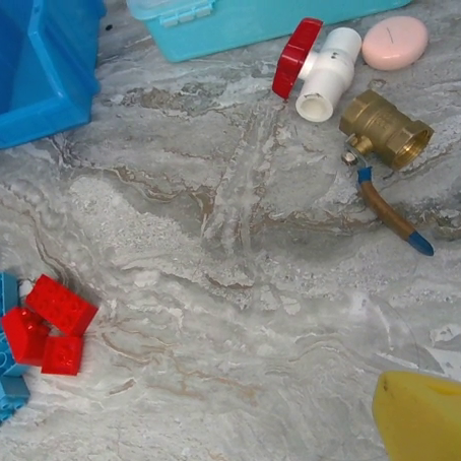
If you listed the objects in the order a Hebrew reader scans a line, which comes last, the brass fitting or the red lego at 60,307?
the red lego
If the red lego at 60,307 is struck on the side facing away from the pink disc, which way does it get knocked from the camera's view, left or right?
right
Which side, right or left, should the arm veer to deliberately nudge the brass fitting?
right
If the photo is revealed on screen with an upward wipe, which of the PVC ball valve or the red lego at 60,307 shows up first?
the red lego
